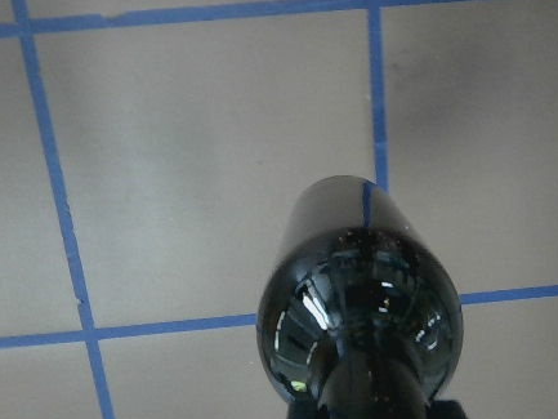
whether the surface at (93, 267) is farther from the viewer than the surface at (557, 23)
[A] No [B] Yes
Answer: B
Distance, the surface at (338, 366) to the surface at (557, 23)?
[A] 36.4 centimeters [B] 183.6 centimeters [C] 107.1 centimeters [D] 62.5 centimeters
Answer: A
Please identify which of the surface at (338, 366) and the surface at (500, 112) is nearest the camera.
[A] the surface at (338, 366) [B] the surface at (500, 112)
Answer: A
Depth-wise, which is further back, the surface at (143, 169) or the surface at (322, 346)?
[A] the surface at (143, 169) [B] the surface at (322, 346)
Answer: A
camera to the surface at (522, 185) distance pls
[A] 45.4 centimeters [B] 23.0 centimeters [C] 89.3 centimeters [D] 175.9 centimeters
Answer: A
Not the pixel distance, the real one: how far is the surface at (500, 112) from the surface at (143, 169)?
[A] 51.9 centimeters [B] 27.2 centimeters
Answer: B
